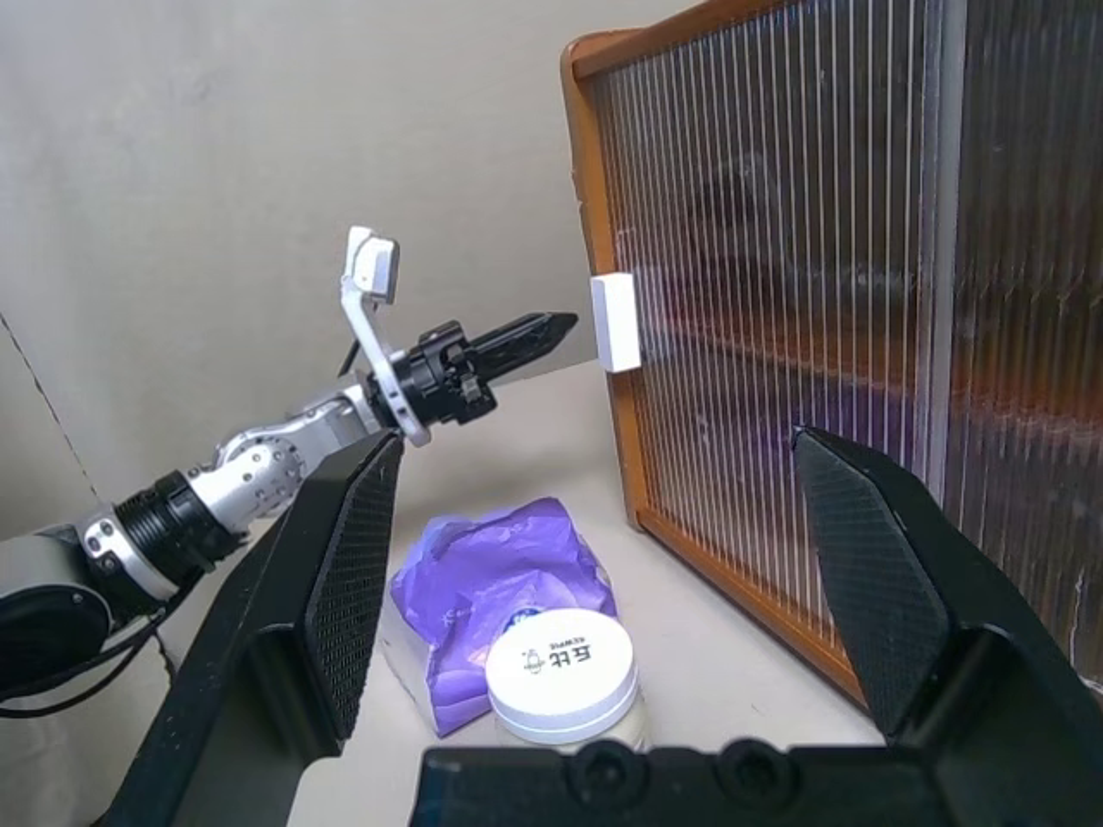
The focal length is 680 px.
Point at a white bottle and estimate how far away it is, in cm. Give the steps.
Position in the image: (560, 671)
Endpoints: (488, 681), (636, 677)
Size in the image = sqrt((636 - 488)^2 + (681 - 677)^2) = 148 px
Actual size ≈ 5.2 cm
Depth = focal length * actual size / size in the image = 680 * 5.2 / 148 = 23.9 cm
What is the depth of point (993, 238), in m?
0.19
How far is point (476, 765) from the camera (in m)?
0.06
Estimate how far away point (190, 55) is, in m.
0.79
